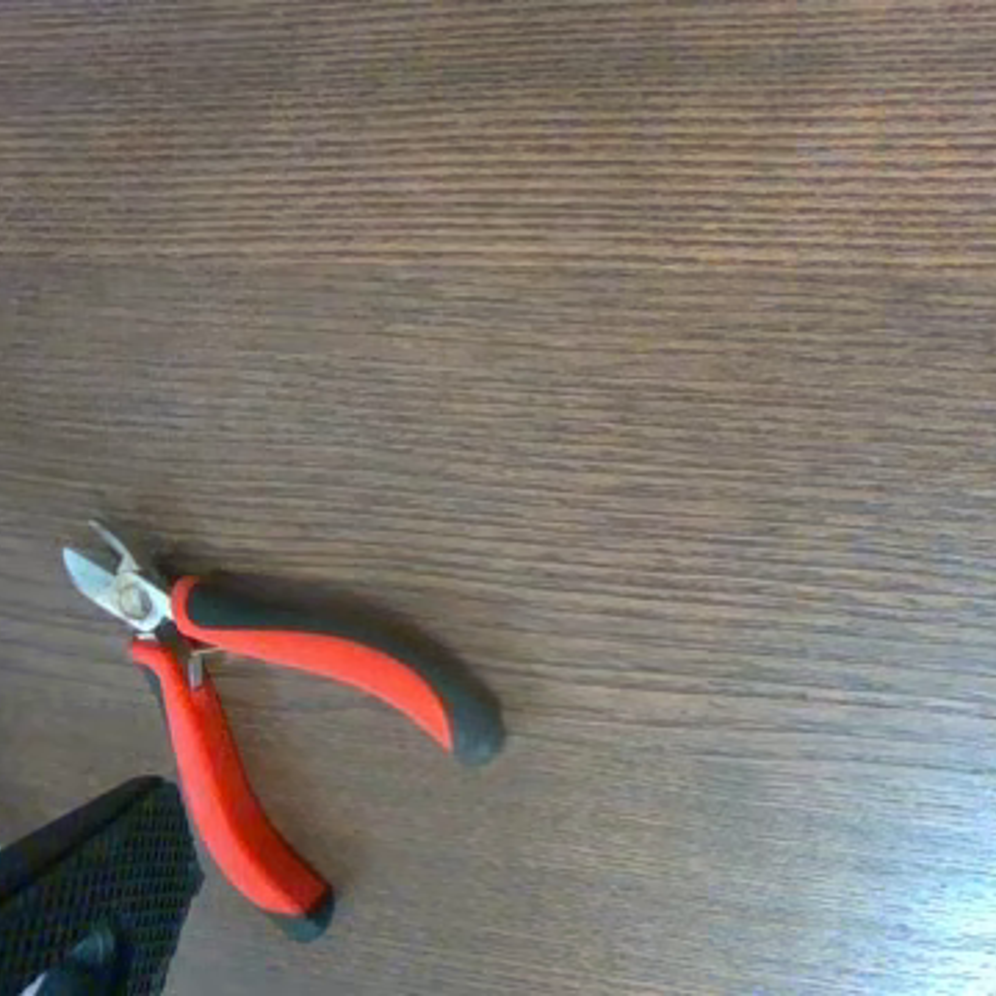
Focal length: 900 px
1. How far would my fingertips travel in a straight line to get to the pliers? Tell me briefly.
Right now, the pliers is 5.7 inches from the gripper tips.
